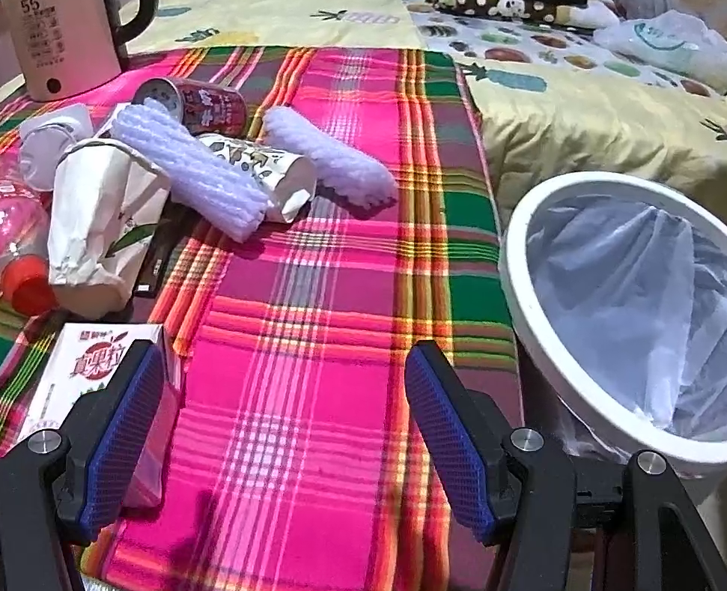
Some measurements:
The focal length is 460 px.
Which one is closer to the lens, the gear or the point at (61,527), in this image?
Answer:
not in the image
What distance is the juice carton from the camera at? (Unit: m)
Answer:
0.158
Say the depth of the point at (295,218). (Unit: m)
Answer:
0.284
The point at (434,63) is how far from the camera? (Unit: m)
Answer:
0.471
